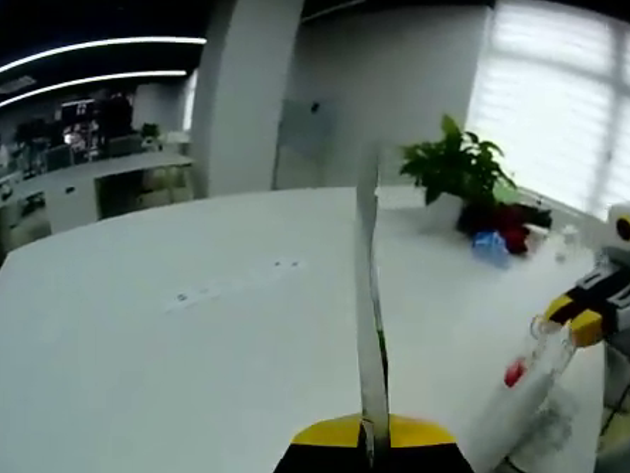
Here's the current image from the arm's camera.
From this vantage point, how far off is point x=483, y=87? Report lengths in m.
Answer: Around 1.870 m.
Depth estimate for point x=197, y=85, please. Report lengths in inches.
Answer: Around 95.4 in.
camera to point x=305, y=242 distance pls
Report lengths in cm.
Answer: Around 69.2 cm.
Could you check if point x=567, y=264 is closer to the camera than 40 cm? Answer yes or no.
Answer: No.
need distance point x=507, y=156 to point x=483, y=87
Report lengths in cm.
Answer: Around 59.8 cm.
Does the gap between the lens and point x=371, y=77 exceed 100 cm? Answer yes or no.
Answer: Yes.
